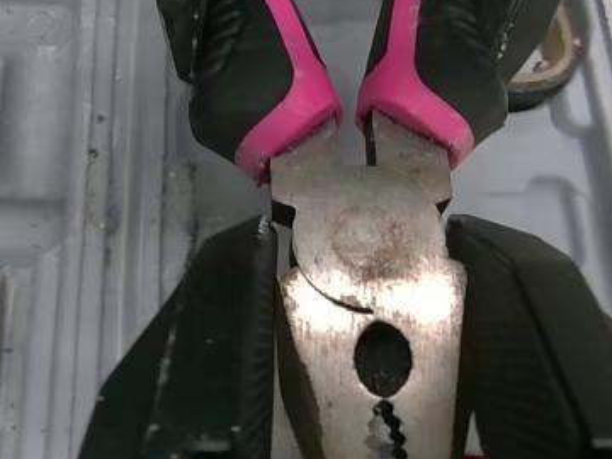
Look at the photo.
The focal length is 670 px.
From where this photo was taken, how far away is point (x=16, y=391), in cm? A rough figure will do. It's 13 cm away.
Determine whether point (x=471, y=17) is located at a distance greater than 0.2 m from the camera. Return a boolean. false
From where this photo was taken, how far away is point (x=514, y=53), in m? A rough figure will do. 0.10 m from the camera.
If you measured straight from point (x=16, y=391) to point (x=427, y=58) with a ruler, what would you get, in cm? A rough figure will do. Close to 9 cm.
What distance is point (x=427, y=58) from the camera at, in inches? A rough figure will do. Point (x=427, y=58) sits about 4 in away.
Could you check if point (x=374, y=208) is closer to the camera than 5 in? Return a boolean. true
